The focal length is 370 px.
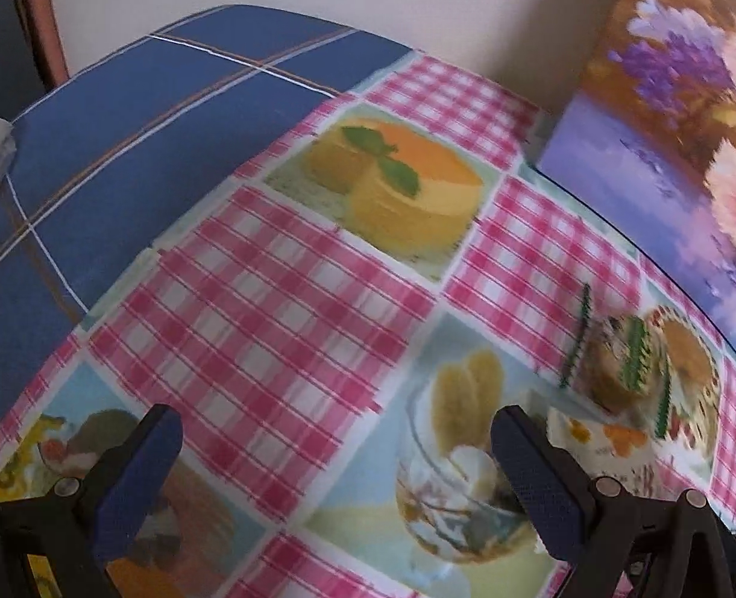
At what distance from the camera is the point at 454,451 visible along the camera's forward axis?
14.3 centimetres

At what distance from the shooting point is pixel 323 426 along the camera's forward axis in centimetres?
14.0

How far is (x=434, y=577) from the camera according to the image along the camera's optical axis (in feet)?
0.382

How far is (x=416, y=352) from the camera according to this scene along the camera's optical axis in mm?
162

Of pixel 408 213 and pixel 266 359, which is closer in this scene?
pixel 266 359

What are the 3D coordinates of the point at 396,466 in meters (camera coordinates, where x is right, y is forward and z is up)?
(0.013, 0.137, -0.067)

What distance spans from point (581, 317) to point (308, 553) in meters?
0.176

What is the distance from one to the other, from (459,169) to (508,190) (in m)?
0.035

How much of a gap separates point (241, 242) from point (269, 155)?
6.7 cm

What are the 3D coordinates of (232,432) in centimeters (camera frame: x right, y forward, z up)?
(-5.3, 13.3, -5.3)

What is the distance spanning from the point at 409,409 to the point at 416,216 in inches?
4.12

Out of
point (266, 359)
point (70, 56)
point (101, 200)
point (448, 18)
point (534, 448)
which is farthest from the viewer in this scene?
point (70, 56)

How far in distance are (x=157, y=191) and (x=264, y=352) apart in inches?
4.77

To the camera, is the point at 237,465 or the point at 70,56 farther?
the point at 70,56

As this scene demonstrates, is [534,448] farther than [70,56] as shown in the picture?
No

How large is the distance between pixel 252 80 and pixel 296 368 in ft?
0.782

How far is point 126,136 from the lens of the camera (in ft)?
0.672

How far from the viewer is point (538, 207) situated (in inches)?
8.67

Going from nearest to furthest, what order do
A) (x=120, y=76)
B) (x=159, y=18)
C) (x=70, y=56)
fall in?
(x=120, y=76) < (x=159, y=18) < (x=70, y=56)

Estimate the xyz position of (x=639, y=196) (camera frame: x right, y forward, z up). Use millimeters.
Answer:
(198, 207, 73)

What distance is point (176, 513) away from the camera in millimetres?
112

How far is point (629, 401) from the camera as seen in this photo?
14.9 centimetres

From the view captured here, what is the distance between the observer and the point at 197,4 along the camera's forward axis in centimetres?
37.9
